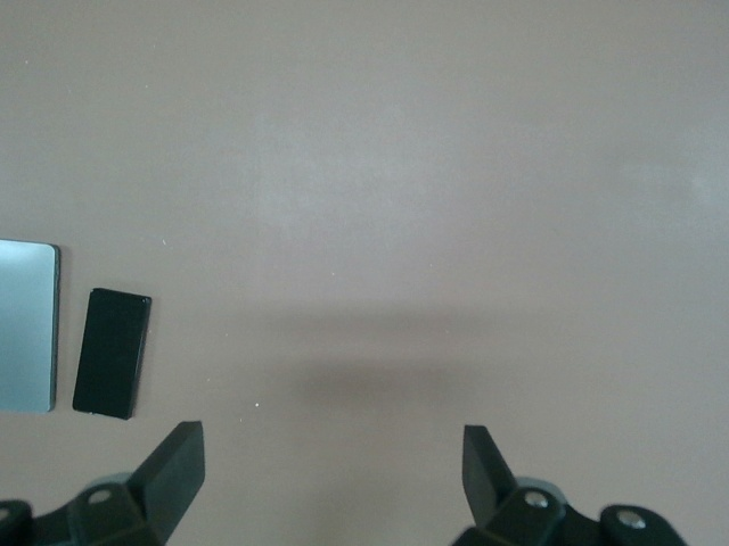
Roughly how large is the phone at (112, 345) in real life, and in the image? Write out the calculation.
Real size ≈ 15.9 cm
Edges: (102, 414), (121, 292)
Size in the image = sqrt((121 - 102)^2 + (414 - 292)^2) = 123 px
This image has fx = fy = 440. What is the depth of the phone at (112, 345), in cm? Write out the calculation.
Depth = focal length * real size / size in the image = 440 * 15.9 / 123 = 56.9 cm
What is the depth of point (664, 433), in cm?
58.0
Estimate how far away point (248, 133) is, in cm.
53.3
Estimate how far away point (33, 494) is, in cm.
56.5
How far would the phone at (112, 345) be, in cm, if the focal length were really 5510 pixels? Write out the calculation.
Depth = focal length * real size / size in the image = 5510 * 15.9 / 123 = 712.3 cm
